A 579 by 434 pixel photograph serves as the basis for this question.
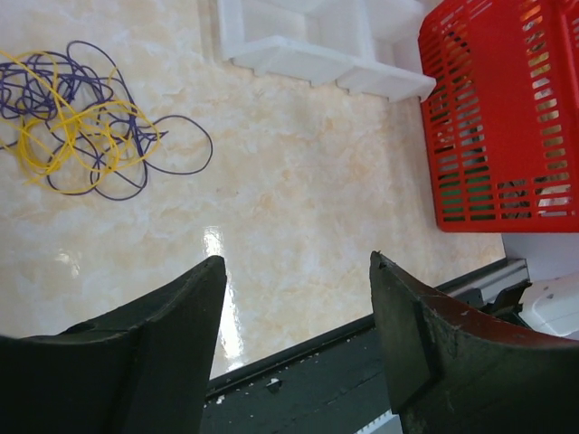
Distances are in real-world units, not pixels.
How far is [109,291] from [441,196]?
0.519 metres

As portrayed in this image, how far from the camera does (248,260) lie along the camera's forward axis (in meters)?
0.407

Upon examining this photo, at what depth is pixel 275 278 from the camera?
0.424 m

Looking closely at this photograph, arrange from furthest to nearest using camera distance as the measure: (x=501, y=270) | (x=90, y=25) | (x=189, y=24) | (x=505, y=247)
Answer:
(x=505, y=247) > (x=501, y=270) > (x=189, y=24) > (x=90, y=25)

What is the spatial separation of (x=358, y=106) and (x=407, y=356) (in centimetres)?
50.1

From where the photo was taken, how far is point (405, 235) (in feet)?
1.865

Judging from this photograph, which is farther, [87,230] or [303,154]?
[303,154]

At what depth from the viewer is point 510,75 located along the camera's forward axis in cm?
48.6

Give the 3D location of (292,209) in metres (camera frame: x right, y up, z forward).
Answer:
(-0.002, 0.010, 0.451)

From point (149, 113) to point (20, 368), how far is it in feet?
1.196

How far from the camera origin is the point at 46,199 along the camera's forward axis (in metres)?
0.306

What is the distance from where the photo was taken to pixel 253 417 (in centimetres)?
38.2

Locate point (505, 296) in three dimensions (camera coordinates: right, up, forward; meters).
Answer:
(0.310, -0.115, 0.514)

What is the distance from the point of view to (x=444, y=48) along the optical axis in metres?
0.580

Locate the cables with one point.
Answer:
(82, 118)

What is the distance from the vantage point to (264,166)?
0.436 meters

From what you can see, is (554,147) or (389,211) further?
(389,211)

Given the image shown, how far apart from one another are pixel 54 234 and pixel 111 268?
0.181ft
